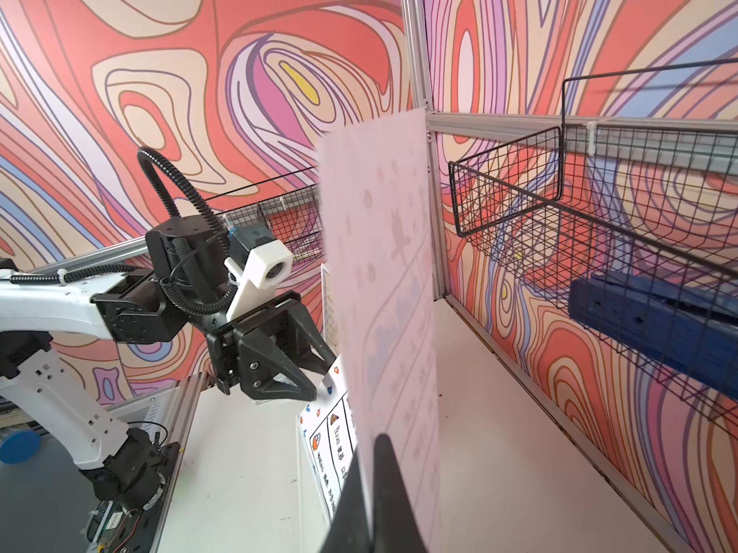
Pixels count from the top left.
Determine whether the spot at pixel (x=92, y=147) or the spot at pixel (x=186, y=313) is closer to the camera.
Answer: spot at pixel (x=186, y=313)
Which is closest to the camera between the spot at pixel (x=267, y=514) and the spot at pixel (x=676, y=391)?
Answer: spot at pixel (x=676, y=391)
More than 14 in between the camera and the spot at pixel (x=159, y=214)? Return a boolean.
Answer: True
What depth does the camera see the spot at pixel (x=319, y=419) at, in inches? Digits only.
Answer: 10.3
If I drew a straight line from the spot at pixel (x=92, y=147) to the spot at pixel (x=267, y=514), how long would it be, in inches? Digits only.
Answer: 28.6
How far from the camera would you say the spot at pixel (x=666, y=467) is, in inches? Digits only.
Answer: 16.2
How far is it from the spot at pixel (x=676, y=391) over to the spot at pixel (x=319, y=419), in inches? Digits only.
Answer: 17.3
